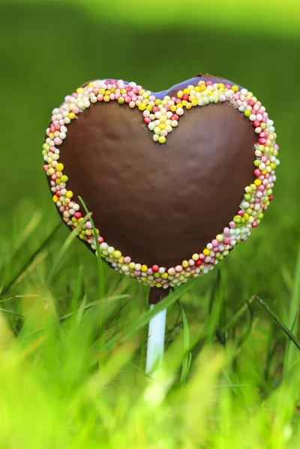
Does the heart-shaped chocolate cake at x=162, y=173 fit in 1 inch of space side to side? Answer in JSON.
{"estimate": false}

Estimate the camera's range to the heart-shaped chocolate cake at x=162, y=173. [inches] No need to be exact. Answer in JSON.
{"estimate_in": 12}

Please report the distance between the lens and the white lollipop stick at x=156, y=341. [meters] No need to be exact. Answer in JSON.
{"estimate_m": 0.33}

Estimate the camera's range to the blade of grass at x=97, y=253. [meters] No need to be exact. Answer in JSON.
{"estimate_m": 0.31}

